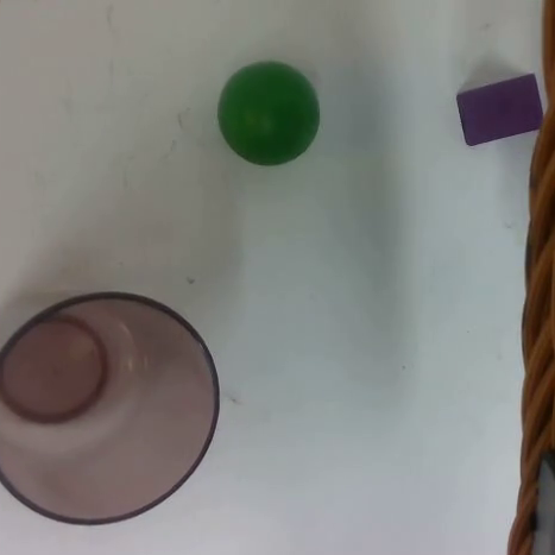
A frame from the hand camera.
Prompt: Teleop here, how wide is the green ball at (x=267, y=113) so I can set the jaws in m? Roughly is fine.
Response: 0.04 m

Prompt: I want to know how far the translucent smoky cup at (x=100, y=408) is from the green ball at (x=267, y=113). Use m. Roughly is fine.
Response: 0.14 m

